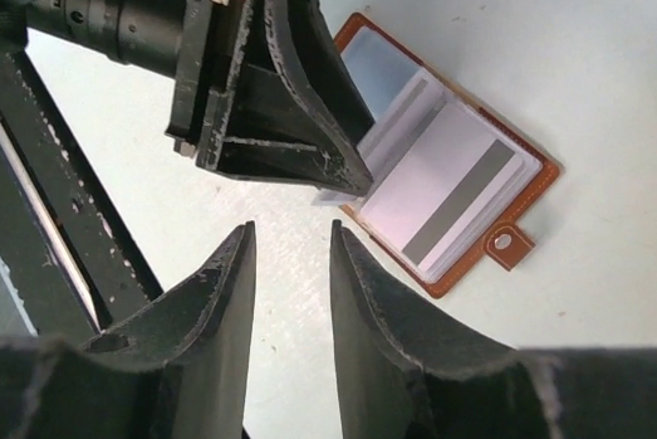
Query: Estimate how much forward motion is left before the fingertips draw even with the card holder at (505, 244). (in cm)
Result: 8.0 cm
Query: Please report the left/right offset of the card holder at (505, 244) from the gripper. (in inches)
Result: right by 4.7 in
